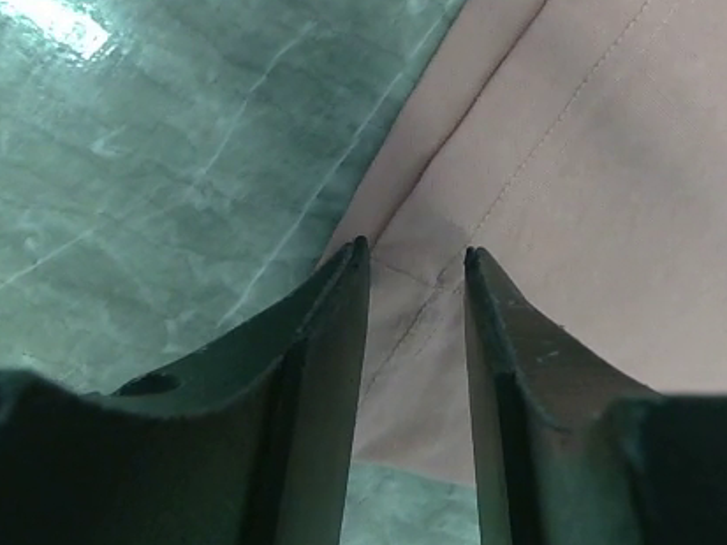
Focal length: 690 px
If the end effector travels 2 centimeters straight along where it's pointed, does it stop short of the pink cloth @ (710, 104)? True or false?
True
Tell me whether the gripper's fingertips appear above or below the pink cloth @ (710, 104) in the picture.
Below
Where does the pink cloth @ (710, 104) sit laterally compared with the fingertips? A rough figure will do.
Right: 7 centimeters
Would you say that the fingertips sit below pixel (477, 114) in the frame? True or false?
True
